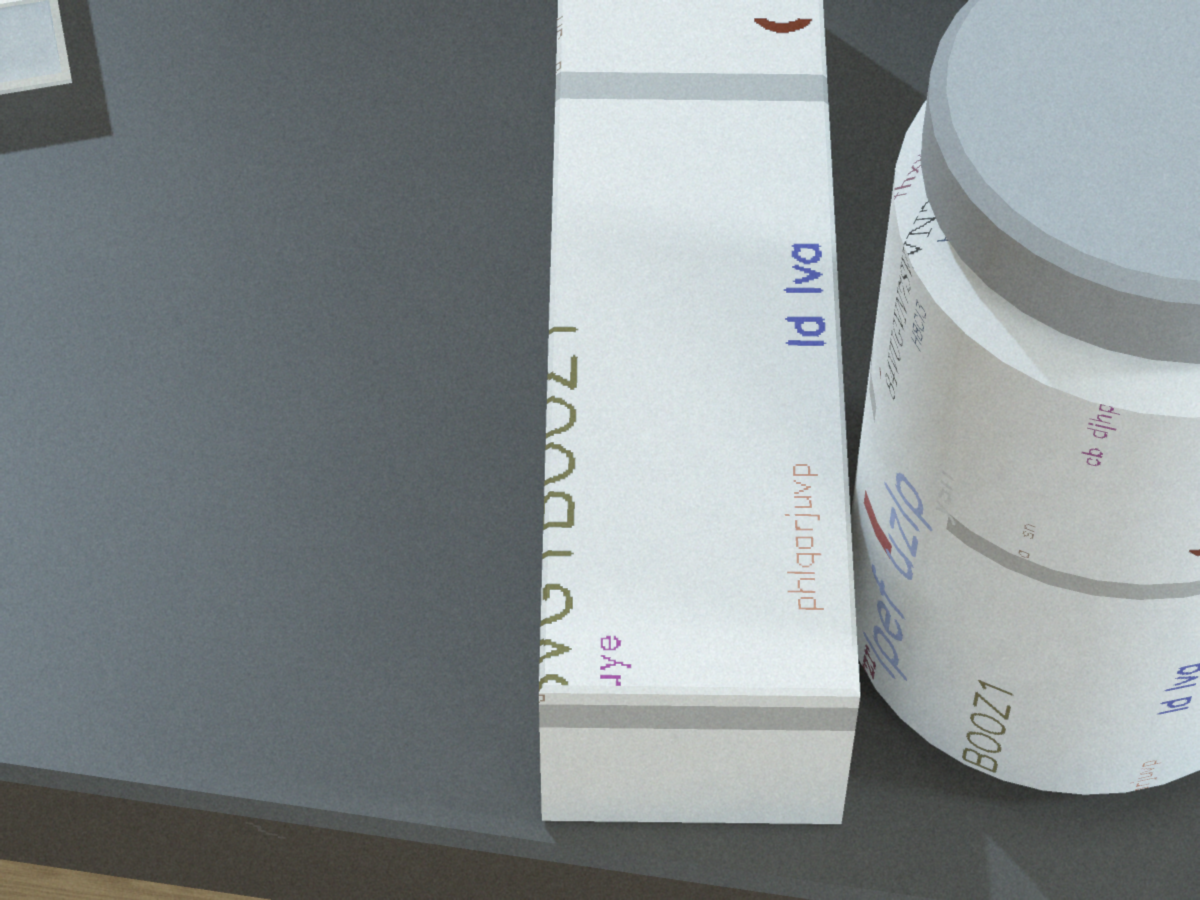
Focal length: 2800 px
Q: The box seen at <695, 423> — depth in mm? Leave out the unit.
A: 420
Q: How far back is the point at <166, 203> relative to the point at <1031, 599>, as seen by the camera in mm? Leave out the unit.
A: 114
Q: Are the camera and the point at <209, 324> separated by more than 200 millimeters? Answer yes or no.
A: Yes
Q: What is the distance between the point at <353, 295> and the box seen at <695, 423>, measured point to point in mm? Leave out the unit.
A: 89
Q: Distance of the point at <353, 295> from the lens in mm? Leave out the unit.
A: 484
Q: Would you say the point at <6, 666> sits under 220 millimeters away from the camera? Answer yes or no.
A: No
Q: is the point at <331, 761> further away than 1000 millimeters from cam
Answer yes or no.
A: No
